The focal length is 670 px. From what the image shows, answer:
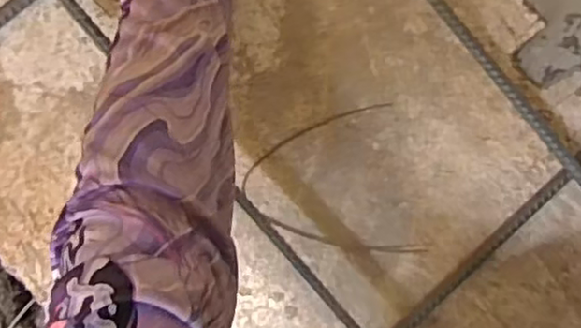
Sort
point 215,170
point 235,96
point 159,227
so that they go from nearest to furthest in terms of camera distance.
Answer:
point 159,227
point 215,170
point 235,96

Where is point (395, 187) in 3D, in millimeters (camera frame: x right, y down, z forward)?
(78, 18, 500)

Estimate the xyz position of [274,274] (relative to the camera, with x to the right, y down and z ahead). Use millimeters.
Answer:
(-12, 81, 495)

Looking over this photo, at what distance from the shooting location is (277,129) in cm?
50.0

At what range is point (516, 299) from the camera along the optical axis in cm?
50.1

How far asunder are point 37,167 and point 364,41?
25.4 centimetres

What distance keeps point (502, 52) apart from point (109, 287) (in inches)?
13.43

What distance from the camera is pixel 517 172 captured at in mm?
502

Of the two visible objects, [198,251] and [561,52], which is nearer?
[198,251]

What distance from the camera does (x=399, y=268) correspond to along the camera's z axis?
49.8cm

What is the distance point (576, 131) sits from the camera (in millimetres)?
505

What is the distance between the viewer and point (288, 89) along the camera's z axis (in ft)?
1.644

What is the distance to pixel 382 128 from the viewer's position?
19.80 inches

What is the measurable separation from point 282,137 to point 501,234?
0.180 m

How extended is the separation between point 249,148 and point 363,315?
0.150 metres

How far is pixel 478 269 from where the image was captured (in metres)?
0.500

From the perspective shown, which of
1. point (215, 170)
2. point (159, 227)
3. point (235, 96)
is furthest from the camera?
point (235, 96)

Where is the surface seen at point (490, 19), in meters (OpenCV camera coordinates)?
(0.151, -0.109, 0.506)

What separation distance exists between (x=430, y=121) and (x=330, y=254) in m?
0.125

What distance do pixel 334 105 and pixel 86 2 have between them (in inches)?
7.51

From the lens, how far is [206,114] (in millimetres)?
387

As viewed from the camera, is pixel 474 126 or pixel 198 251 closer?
pixel 198 251

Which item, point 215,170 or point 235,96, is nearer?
point 215,170
